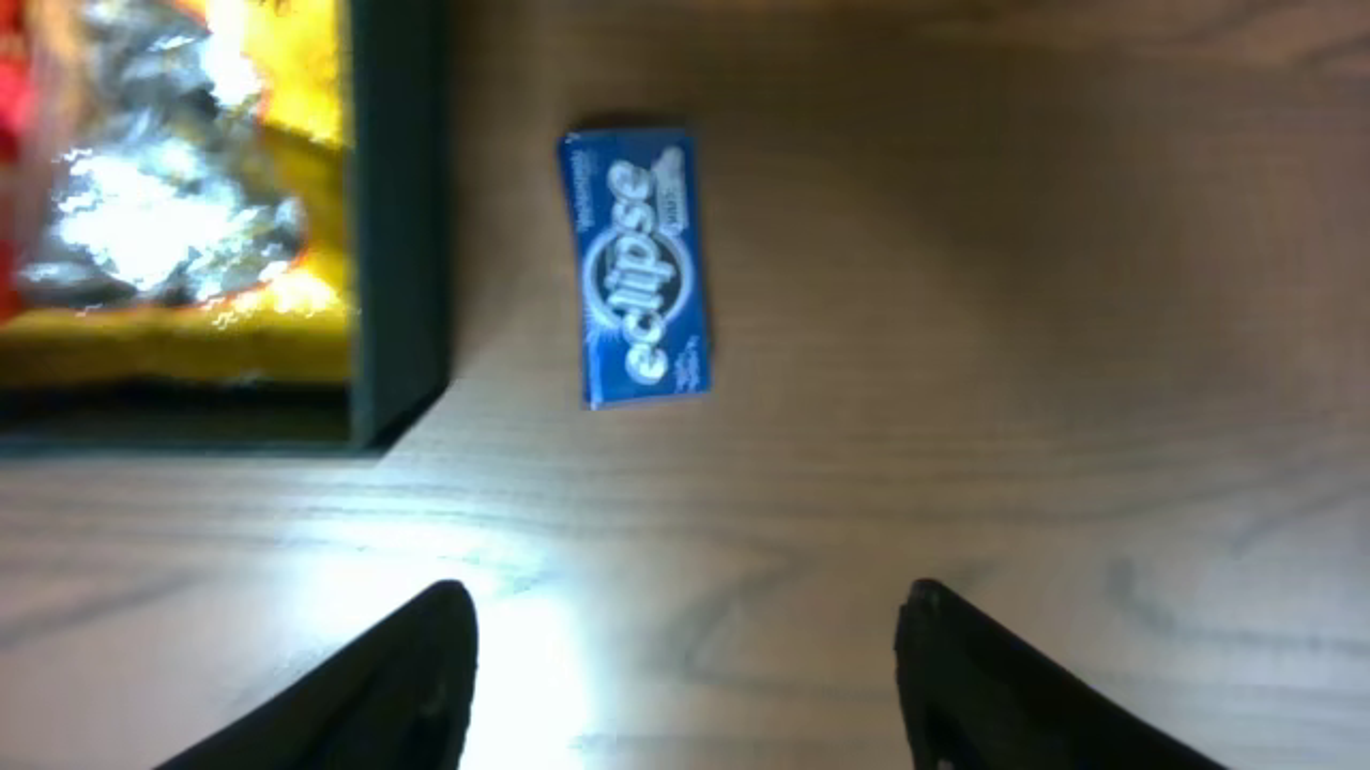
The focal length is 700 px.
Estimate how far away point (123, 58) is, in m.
0.162
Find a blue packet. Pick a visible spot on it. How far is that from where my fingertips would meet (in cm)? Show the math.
Where the fingertips would meet: pixel (677, 636), depth ≈ 9.5 cm
Blue packet: pixel (626, 167), depth ≈ 19.3 cm
Ahead = object depth − fingertip depth = 19.3 − 9.5 = 9.8 cm
Right of the fingertips ≈ -1.4 cm
Down from the fingertips ≈ -9.4 cm
Distance = √(ahead² + right² + down²) = √(9.8² + (-1.4)² + (-9.4)²) = 13.7 cm
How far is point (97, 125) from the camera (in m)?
0.167
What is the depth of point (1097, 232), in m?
0.242
